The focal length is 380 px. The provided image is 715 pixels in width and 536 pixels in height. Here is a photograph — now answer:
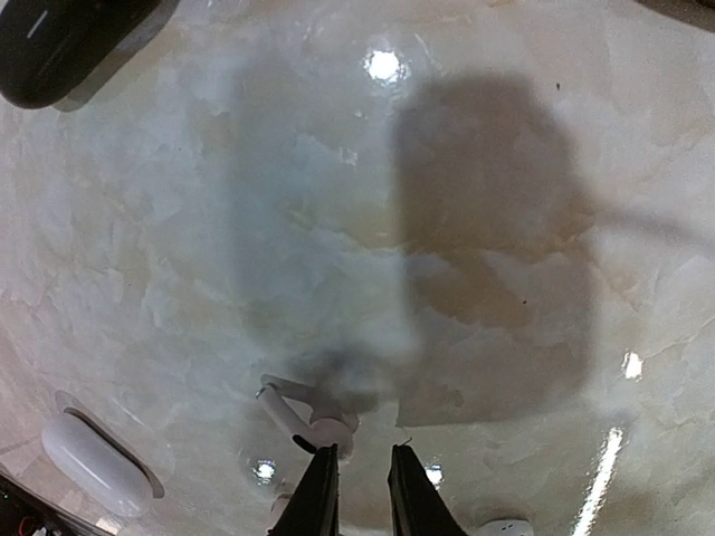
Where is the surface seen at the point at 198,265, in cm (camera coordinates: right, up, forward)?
(-4.4, 0.0, 9.7)

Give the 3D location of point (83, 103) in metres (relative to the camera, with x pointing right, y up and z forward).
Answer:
(-0.082, 0.049, 0.086)

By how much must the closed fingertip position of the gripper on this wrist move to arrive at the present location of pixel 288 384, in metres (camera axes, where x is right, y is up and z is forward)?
(-0.022, 0.018, 0.013)

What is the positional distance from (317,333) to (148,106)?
0.247 feet

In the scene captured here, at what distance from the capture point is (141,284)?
0.340 feet

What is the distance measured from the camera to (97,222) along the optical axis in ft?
0.33

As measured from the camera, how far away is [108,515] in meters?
0.19

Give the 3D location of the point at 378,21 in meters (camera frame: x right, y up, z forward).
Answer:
(0.004, 0.051, 0.068)

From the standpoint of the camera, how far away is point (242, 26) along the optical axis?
73 millimetres

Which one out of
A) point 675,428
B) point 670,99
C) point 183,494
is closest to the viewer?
point 670,99

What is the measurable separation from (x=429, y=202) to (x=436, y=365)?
0.04 meters

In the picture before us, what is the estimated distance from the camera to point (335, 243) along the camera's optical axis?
0.09m

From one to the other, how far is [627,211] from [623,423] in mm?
68

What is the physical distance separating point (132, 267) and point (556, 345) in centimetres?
12.2

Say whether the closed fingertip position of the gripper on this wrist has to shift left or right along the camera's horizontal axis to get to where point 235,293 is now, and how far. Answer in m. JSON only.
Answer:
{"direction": "left", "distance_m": 0.034}

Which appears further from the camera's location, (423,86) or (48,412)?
(48,412)

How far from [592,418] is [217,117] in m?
0.13

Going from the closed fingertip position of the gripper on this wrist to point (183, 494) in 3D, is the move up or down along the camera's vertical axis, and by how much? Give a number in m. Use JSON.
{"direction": "down", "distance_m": 0.057}

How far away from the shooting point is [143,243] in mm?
98

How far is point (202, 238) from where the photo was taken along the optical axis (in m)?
0.09

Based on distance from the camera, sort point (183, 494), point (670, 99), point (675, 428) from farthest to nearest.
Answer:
point (183, 494) → point (675, 428) → point (670, 99)

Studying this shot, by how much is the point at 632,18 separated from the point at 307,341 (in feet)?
0.37

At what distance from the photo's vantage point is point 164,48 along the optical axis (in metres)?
0.08

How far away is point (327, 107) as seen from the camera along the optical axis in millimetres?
77

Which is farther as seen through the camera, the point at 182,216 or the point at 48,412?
the point at 48,412

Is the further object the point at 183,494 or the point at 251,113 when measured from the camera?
the point at 183,494

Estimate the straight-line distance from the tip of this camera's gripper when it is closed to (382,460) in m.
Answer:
0.02
